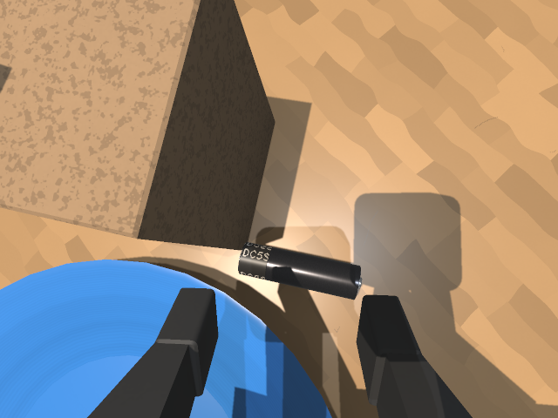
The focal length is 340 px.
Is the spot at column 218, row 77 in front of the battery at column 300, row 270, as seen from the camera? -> Yes
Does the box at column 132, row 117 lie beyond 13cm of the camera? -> No
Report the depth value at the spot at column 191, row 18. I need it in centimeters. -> About 6.9cm
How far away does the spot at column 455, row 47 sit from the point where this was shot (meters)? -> About 0.160m
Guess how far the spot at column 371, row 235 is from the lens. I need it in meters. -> About 0.152m
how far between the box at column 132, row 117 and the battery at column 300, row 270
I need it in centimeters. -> About 9.2cm
